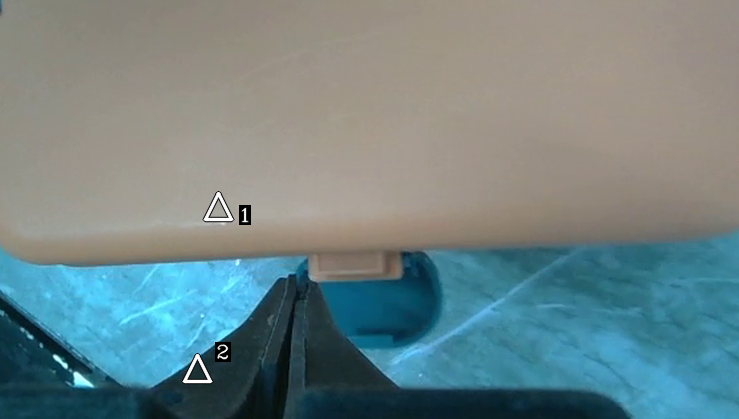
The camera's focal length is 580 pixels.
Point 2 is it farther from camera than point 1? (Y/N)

N

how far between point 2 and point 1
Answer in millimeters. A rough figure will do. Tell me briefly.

The distance is about 62 mm.

